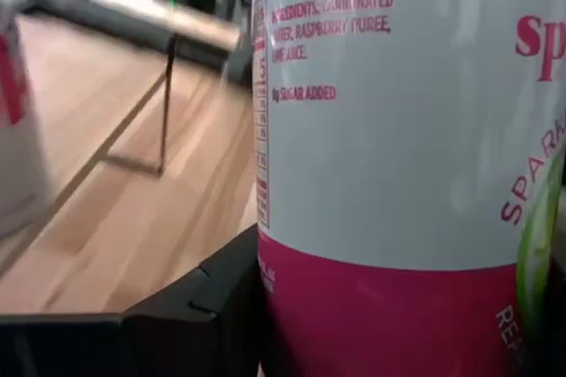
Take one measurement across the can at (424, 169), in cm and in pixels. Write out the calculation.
Physical size: about 5.7 cm
Edges: (257, 169), (560, 169)
Size in pixels = 560 - 257 = 303 px
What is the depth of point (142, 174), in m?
0.437
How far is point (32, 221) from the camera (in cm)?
20.8
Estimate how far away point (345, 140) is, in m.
0.062
